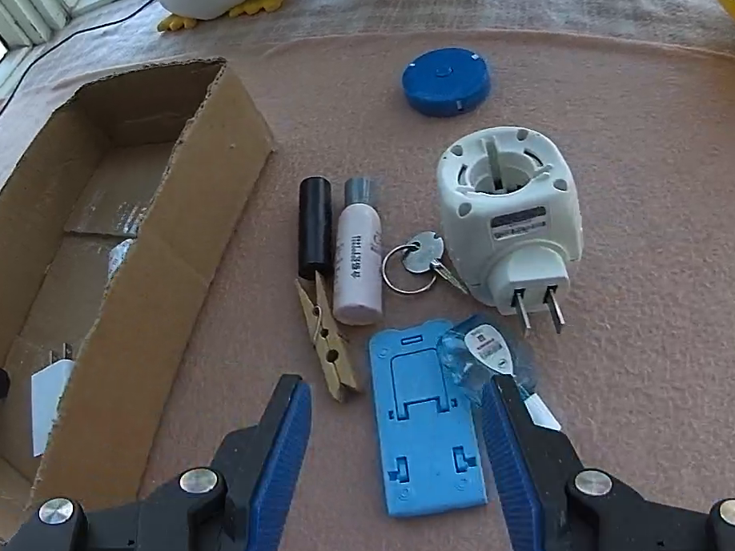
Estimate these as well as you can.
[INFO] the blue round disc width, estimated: 4.9 cm.
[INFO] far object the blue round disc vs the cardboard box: The blue round disc.
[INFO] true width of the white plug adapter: 5.1 cm.
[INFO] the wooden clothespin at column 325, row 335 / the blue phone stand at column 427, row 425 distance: 5.8 cm.
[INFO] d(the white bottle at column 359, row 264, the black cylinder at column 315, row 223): 3.7 cm.
